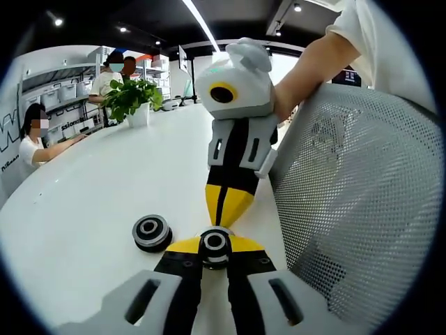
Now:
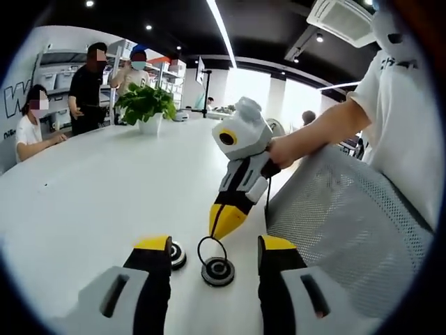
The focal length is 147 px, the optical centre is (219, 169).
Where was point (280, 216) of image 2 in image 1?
[285, 173]
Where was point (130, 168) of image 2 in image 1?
[119, 158]
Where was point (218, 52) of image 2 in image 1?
[198, 40]
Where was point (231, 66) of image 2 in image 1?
[214, 51]
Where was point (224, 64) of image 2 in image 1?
[206, 50]
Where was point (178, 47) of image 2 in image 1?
[157, 43]
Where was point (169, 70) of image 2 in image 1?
[152, 66]
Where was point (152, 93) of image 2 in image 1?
[135, 85]
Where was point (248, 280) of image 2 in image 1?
hidden
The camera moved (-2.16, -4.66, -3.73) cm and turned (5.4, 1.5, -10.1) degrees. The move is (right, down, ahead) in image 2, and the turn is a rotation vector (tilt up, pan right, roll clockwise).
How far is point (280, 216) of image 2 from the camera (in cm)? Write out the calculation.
Match in image 1: (285, 173)
Lens distortion: too large to triangulate
Depth by eye ≈ 26.0 cm
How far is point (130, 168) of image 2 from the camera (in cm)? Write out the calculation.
Match in image 1: (119, 158)
Lens distortion: too large to triangulate
Depth by eye ≈ 38.4 cm
